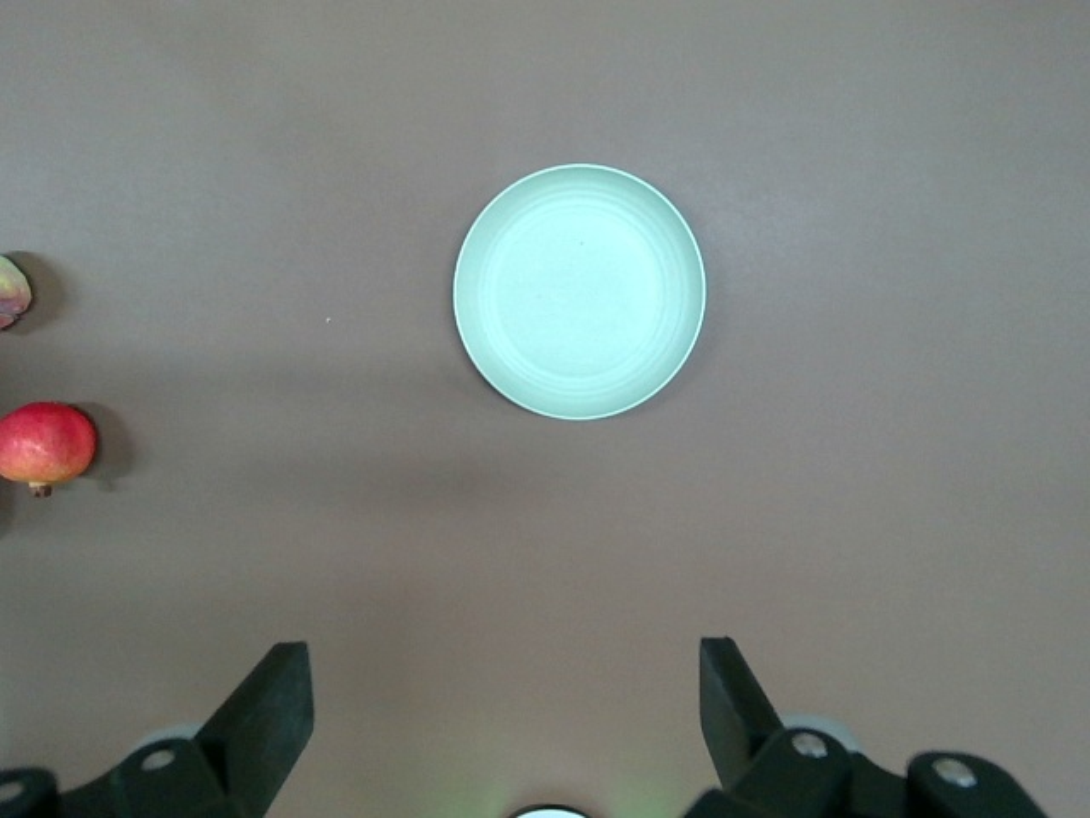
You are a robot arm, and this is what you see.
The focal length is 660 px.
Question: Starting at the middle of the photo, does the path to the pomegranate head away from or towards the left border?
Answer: towards

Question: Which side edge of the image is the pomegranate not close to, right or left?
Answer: right

